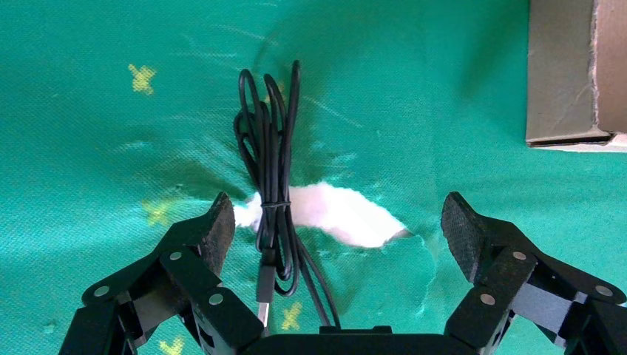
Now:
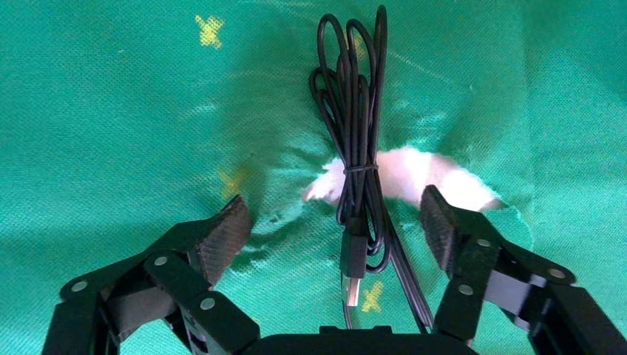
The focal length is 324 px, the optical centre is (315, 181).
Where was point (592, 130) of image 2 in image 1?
[489, 169]
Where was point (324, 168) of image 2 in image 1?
[245, 201]
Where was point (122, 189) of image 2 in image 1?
[52, 220]
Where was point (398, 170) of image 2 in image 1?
[315, 203]
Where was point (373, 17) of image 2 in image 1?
[291, 69]
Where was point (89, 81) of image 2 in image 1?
[23, 121]
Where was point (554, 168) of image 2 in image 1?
hidden
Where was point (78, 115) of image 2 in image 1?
[10, 151]
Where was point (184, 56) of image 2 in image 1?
[116, 100]
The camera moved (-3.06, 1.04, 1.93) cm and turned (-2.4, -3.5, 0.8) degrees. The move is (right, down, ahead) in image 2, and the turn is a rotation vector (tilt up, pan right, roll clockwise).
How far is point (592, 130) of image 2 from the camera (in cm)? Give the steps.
Same point in image 1: (489, 169)
Lens distortion: small
Without the rotation = (489, 169) rotated by (2.4, 3.5, -0.8) degrees = (516, 152)
Shift in x = 516 - 592 = -76 px
Pixels from centre = 516 - 315 = 201 px
Depth = (focal length * move right - pixels from centre * move ahead) / shift = (324 * (-3.06) - 201 * 1.93) / (-76) = (-991.44 - 387.93) / (-76) = -1379.37 / (-76) = 18.1 cm
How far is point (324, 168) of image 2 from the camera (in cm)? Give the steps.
Same point in image 1: (245, 201)
Lens distortion: small
Without the rotation = (245, 201) rotated by (2.4, 3.5, -0.8) degrees = (266, 188)
Shift in x = 266 - 324 = -58 px
Pixels from centre = 266 - 315 = -49 px
Depth = (focal length * move right - pixels from centre * move ahead) / shift = (324 * (-3.06) - (-49) * 1.93) / (-58) = (-991.44 - (-94.57)) / (-58) = -896.87 / (-58) = 15.5 cm
